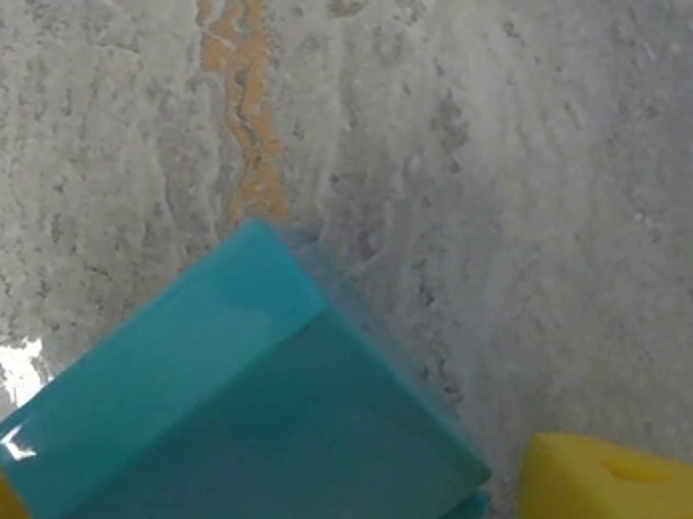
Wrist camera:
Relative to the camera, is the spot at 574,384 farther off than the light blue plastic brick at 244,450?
Yes.
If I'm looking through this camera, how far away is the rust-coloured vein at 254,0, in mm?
112mm.
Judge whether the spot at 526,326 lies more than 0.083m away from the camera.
Yes.
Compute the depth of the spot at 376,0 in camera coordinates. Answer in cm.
11.2cm.
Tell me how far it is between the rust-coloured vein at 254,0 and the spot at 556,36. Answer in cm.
4.4cm.
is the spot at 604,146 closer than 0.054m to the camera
No.
